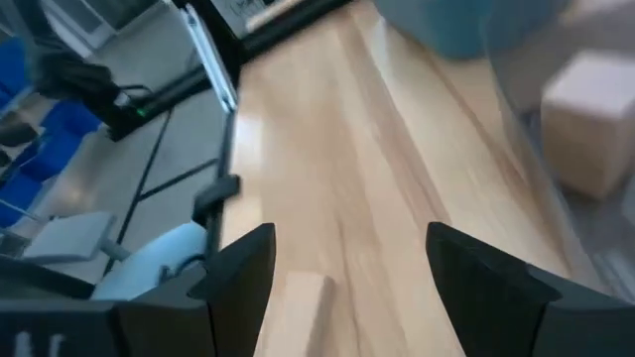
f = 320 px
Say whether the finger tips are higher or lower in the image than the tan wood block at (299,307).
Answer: higher
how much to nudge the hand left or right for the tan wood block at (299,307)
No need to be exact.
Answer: 2 cm left
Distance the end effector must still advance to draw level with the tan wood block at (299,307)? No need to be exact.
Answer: 6 cm
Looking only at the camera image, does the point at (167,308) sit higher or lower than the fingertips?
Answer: lower
